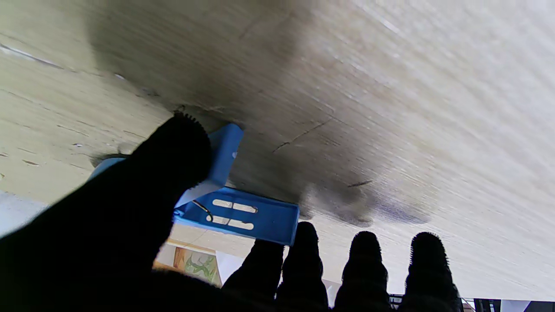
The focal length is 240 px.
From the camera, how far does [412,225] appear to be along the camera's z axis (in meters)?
0.164

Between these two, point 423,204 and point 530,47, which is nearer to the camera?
point 530,47

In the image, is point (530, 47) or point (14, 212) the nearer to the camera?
point (530, 47)

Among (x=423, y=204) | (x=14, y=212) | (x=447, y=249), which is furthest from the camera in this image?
(x=14, y=212)

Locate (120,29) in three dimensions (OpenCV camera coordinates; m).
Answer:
(-0.051, -0.039, 0.073)

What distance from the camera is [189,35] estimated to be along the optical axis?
0.070m

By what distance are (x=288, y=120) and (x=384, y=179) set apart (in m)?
0.061

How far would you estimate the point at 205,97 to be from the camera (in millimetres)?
91

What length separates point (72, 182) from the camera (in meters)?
0.226

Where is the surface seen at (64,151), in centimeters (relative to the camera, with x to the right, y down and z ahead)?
(-15.5, -0.4, 16.5)

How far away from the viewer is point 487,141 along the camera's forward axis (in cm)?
8.5

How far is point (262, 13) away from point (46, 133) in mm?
167

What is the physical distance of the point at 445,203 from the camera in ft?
0.424

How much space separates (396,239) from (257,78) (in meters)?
0.179

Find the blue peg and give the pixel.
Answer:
[243, 212]

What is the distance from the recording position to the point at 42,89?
107mm

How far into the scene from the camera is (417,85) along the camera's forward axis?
7.0 centimetres

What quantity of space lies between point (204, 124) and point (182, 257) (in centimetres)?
44.3
